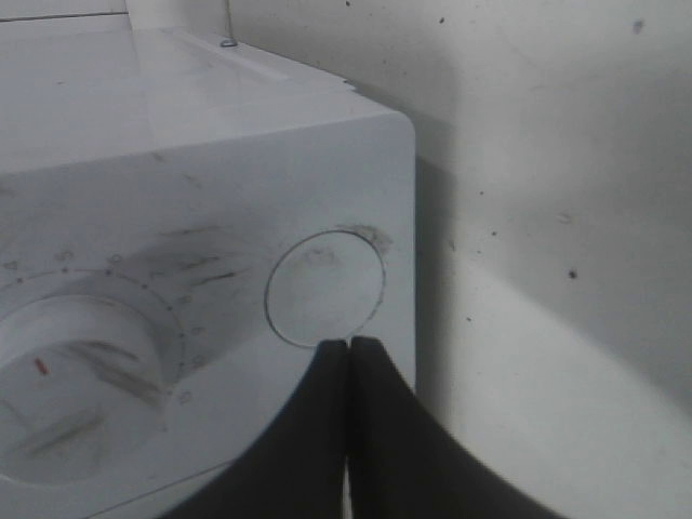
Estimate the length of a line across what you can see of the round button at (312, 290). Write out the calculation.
True size ~ 3.6 cm
Endpoints: (265, 305), (385, 268)
Apparent size = sqrt((385 - 265)**2 + (305 - 268)**2) = 126 px
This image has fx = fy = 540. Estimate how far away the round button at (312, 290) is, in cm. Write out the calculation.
Depth = focal length * true size / apparent size = 540 * 3.6 / 126 = 15.4 cm
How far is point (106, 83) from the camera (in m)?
0.182
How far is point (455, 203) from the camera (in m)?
0.163
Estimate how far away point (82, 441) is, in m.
0.114
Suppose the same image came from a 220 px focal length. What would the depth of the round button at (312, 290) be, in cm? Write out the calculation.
Depth = focal length * true size / apparent size = 220 * 3.6 / 126 = 6.3 cm
